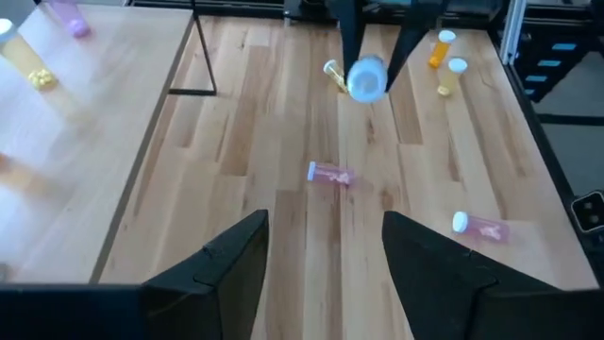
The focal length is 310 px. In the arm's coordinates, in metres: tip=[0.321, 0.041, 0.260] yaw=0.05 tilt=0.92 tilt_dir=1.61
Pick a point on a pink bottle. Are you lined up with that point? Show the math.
Pink bottle: pixel (487, 229)
Where the gripper would land if lowered straight down: (309, 324)
Offset right in the picture ≈ 0.233 m
Offset up in the picture ≈ 0.111 m
Picture right, in the arm's axes = (cos(yaw), sin(yaw)) = (cos(0.05), sin(0.05)) = (0.999, 0.050)
Picture up, in the arm's axes = (-sin(yaw), cos(yaw)) = (-0.050, 0.999)
Move = offset right * picture right + offset up * picture up = 0.233 * (0.999, 0.050) + 0.111 * (-0.050, 0.999) = (0.227, 0.123) m
New position = tip + move = (0.321, 0.041) + (0.227, 0.123) = (0.548, 0.164) m
Length of the move = sqrt(0.227^2 + 0.123^2) = 0.258 m
Lined up (within 0.02 m)? 0.258 >= 0.02, so no
